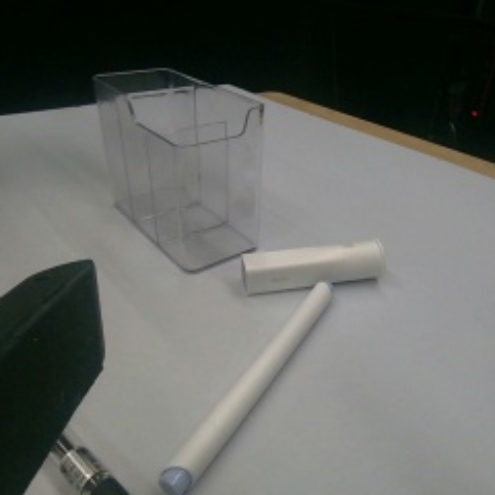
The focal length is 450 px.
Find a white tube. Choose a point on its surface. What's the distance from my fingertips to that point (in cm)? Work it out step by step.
Where the fingertips would meet: pixel (297, 281), depth ≈ 11.2 cm
White tube: pixel (279, 271), depth ≈ 27.0 cm
Ahead = object depth - fingertip depth = 27.0 - 11.2 = 15.8 cm
Right of the fingertips ≈ 0.2 cm
Down from the fingertips ≈ 0.5 cm
Total distance = √(ahead² + right² + down²) = √(15.8² + 0.2² + 0.5²) = 15.8 cm
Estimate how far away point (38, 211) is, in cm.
35.1
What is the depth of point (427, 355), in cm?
23.7
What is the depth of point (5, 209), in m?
0.35
